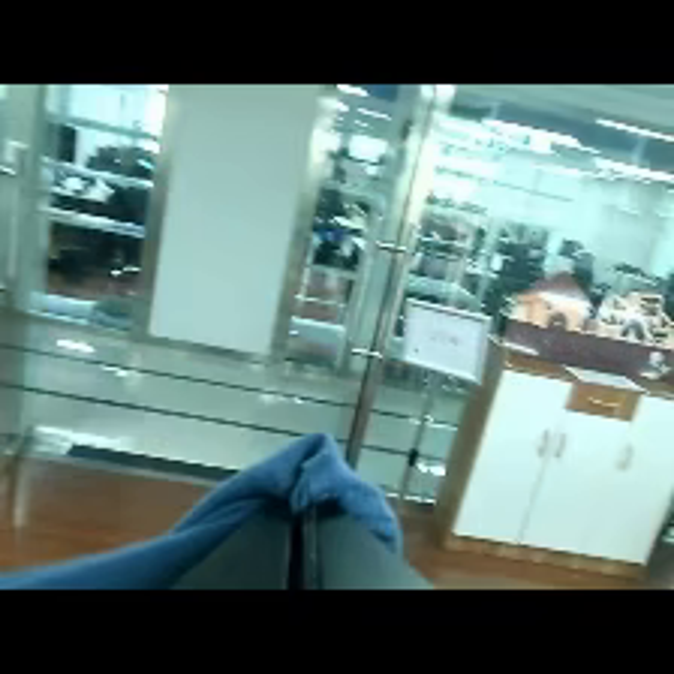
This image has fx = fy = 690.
What's the distance from my viewpoint to pixel column 669, row 431 in metres? Number only.
1.98
